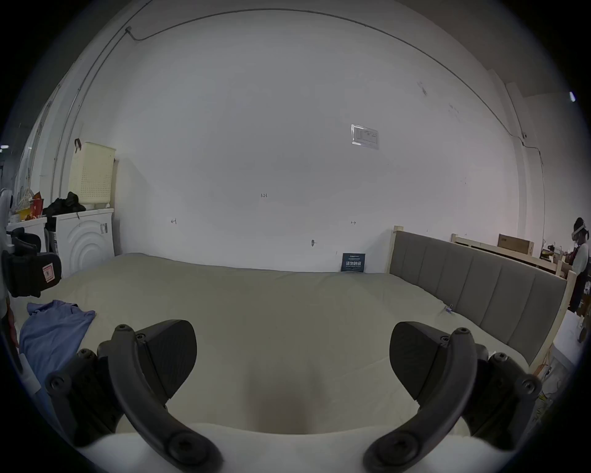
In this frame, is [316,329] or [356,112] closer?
[316,329]

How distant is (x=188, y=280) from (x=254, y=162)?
0.80m

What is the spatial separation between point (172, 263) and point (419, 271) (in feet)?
4.99

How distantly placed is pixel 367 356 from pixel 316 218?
0.87 m

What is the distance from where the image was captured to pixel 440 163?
1154 mm

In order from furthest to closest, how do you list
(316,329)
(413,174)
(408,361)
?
(413,174) > (316,329) > (408,361)

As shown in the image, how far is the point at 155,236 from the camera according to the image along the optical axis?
1.02 meters

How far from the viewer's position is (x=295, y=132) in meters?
1.03

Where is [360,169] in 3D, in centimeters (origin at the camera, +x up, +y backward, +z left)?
(47.0, -110.6, -45.3)

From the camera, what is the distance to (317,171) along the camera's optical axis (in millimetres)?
1081

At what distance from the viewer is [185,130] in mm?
938

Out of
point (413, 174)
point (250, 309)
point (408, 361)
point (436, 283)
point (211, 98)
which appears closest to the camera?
point (408, 361)

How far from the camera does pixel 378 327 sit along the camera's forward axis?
518 mm

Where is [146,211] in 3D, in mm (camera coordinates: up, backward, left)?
(191, -991, 1117)

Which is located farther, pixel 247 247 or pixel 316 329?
pixel 247 247

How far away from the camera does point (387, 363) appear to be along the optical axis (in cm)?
35.2

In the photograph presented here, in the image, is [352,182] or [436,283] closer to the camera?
[436,283]

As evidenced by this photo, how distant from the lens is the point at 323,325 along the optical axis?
0.54 metres

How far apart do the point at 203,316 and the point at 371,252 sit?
1118 mm

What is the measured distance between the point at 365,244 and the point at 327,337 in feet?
2.78

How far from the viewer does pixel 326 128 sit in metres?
1.04

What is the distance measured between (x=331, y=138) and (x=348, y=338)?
3.764 feet

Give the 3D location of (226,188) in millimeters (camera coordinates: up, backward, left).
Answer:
(309, -1039, 446)
